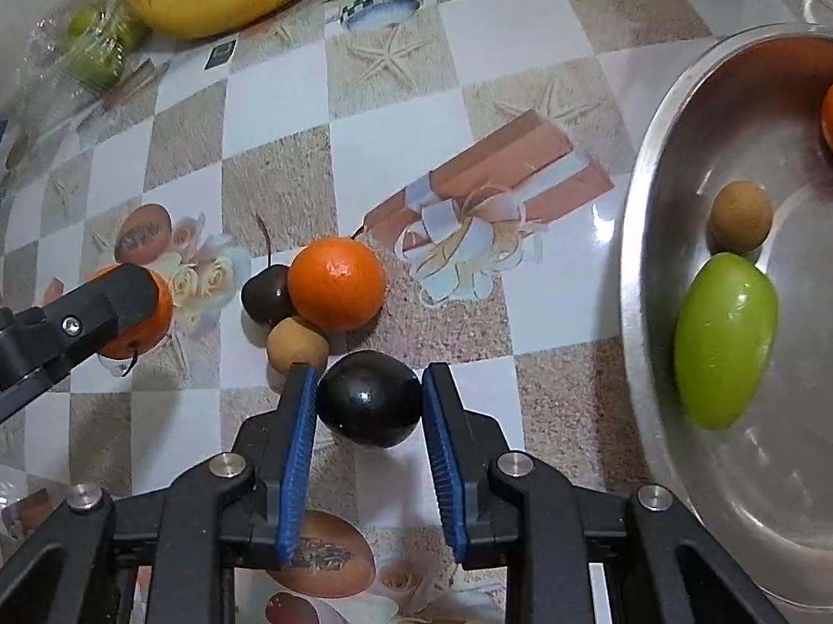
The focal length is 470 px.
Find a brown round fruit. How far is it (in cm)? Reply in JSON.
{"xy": [741, 216], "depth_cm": 12.6}
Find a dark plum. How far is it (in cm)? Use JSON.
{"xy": [368, 398], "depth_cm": 11.5}
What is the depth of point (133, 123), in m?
0.304
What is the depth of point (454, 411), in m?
0.098
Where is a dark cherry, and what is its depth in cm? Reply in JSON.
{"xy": [264, 295], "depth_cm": 19.3}
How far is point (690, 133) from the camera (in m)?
0.138
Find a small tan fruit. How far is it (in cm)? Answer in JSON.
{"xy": [295, 345], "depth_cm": 17.9}
